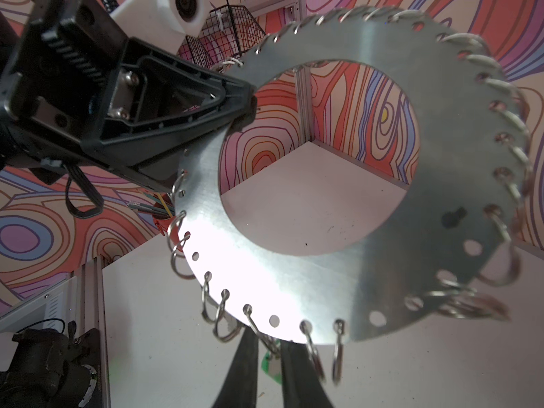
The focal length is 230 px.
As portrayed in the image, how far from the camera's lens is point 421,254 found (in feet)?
0.244

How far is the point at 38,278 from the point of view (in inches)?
21.57

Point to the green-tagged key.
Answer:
[271, 368]

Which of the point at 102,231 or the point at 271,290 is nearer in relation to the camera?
the point at 271,290

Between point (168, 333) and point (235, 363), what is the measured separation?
447mm

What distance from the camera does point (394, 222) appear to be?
0.080 m

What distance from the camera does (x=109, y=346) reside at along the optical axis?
43.6cm

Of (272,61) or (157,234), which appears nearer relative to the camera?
(272,61)

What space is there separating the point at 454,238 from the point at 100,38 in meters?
0.179

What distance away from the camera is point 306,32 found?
12.4cm

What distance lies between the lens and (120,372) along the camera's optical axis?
400 millimetres

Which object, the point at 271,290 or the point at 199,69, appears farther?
the point at 199,69

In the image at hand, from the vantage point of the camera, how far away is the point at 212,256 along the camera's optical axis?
10.1 centimetres

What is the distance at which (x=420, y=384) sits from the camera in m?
0.319

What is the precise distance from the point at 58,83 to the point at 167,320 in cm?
44.4

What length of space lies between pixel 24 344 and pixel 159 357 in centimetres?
18.6

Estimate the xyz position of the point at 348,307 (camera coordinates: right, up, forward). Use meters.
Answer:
(0.026, -0.032, 0.077)

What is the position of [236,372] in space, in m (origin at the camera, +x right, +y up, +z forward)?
(-0.011, -0.046, 0.067)
